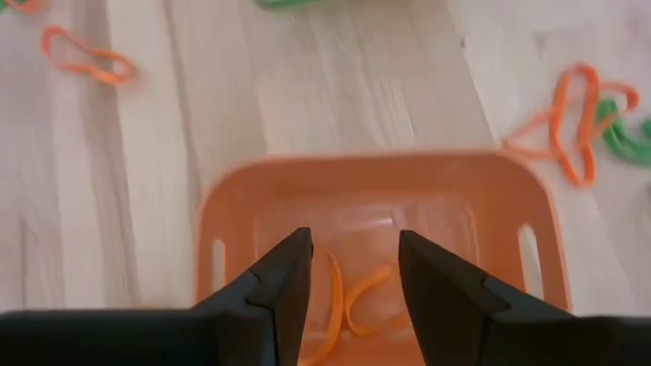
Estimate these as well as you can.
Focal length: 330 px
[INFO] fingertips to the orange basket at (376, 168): 6 cm
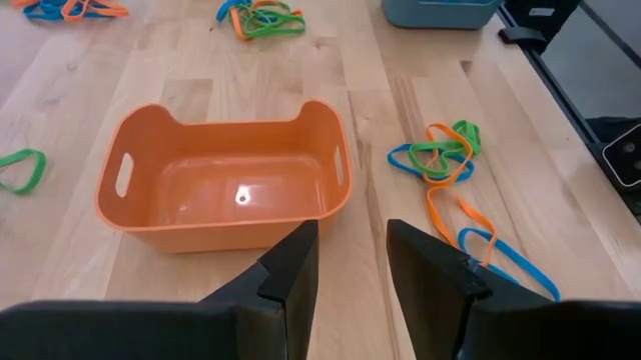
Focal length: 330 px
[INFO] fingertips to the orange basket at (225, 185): 18 cm
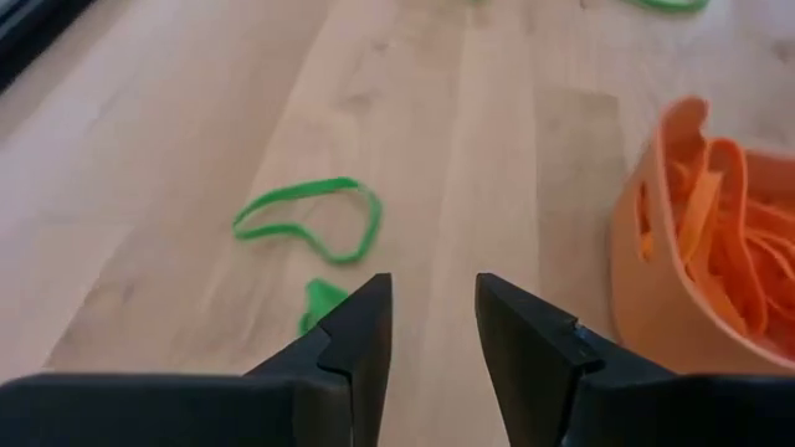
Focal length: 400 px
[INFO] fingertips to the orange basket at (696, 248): 10 cm
